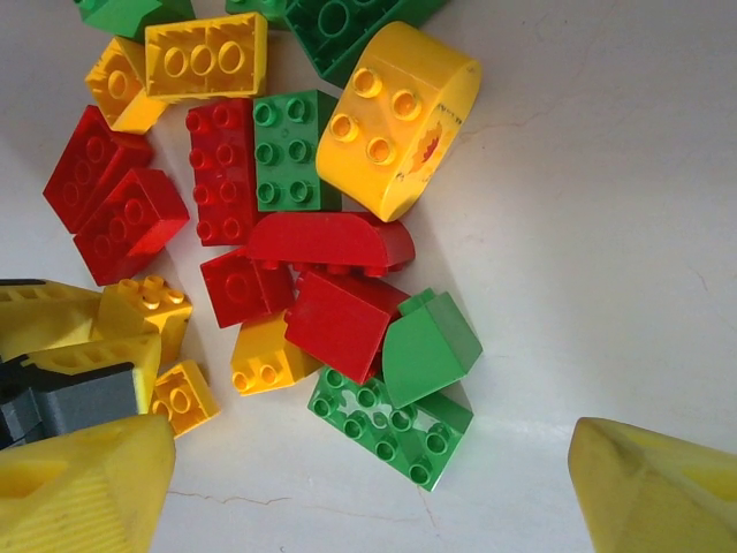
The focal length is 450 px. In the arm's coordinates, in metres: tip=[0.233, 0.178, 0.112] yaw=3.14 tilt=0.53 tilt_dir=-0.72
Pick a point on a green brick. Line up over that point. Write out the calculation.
Green brick: at (416, 438)
Going straight down, the gripper lands at: (453, 350)
Error right in the image ≈ -0.017 m
Error up in the image ≈ -0.042 m
Image right, in the arm's axes = (cos(yaw), sin(yaw)) = (cos(3.14), sin(3.14)) = (-1.000, 0.002)
Image up, in the arm's axes = (-sin(yaw), cos(yaw)) = (-0.002, -1.000)
Move = error right · image right + error up · image up = -0.017 · (-1.000, 0.002) + (-0.042) · (-0.002, -1.000) = (0.017, 0.042) m
Target = tip + move = (0.233, 0.178) + (0.017, 0.042) = (0.250, 0.220) m
Distance to move = √(0.017² + 0.042²) = 0.045 m
Lined up before the move (within 0.02 m)? 0.045 ≥ 0.02, so no
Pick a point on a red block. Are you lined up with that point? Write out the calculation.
Red block: at (98, 154)
Going straight down, the gripper lands at: (453, 350)
Error right in the image ≈ -0.193 m
Error up in the image ≈ 0.079 m
Image right, in the arm's axes = (cos(yaw), sin(yaw)) = (cos(3.14), sin(3.14)) = (-1.000, 0.002)
Image up, in the arm's axes = (-sin(yaw), cos(yaw)) = (-0.002, -1.000)
Move = error right · image right + error up · image up = -0.193 · (-1.000, 0.002) + 0.079 · (-0.002, -1.000) = (0.193, -0.079) m
Target = tip + move = (0.233, 0.178) + (0.193, -0.079) = (0.426, 0.099) m
Distance to move = √(0.193² + (-0.079)²) = 0.209 m
Lined up (within 0.02 m)? 0.209 ≥ 0.02, so no
